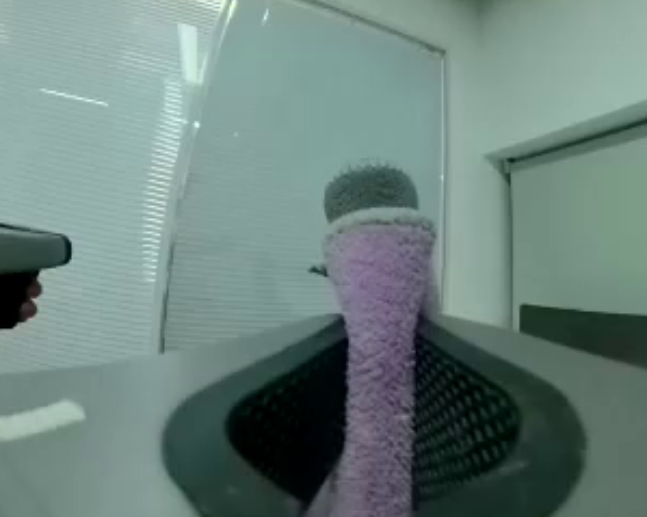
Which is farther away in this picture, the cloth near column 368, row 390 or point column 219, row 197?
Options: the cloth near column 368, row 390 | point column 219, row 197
point column 219, row 197
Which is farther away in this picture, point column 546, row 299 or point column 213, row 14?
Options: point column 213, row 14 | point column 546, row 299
point column 546, row 299
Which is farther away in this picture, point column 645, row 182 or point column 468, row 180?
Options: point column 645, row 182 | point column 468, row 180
point column 468, row 180
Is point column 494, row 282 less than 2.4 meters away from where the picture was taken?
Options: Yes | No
Yes
